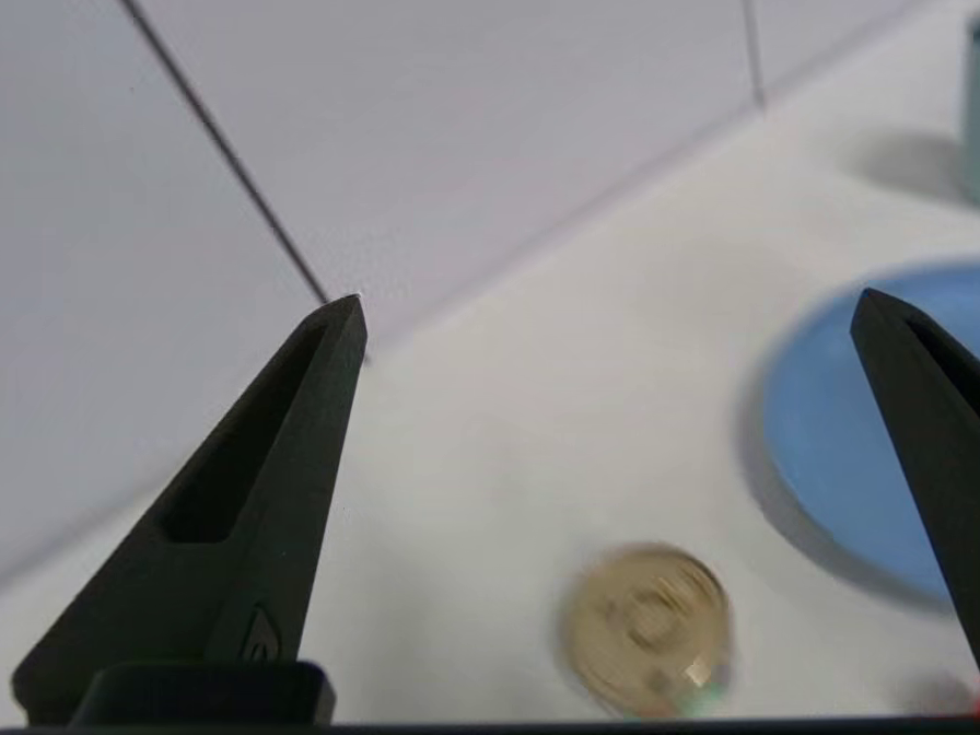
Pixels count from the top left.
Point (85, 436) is 6 centimeters above the work surface.
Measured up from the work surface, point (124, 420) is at 6 centimeters.
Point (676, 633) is 3 centimeters above the work surface.
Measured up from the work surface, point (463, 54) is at 16 centimeters.
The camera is 29 centimeters above the work surface.
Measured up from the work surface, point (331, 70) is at 18 centimeters.
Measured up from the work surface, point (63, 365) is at 11 centimeters.
